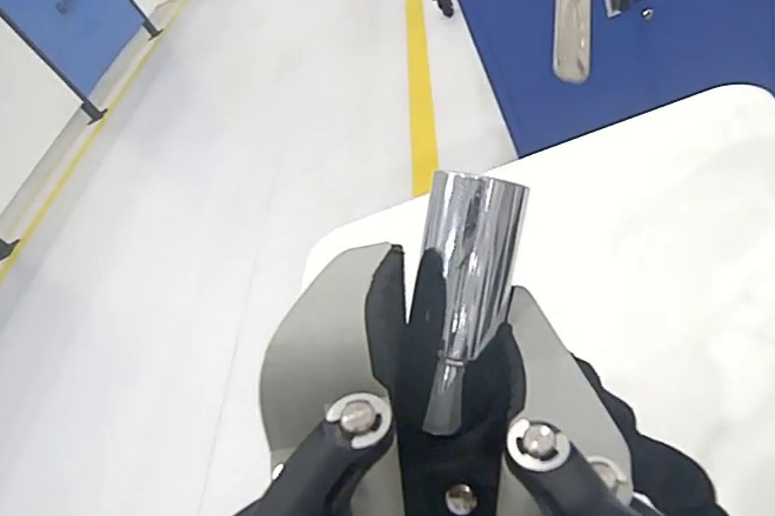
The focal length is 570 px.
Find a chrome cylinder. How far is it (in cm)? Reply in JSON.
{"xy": [474, 265], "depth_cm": 10.9}
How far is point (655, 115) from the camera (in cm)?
66.7
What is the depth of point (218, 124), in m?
2.92
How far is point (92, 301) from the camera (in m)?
2.27
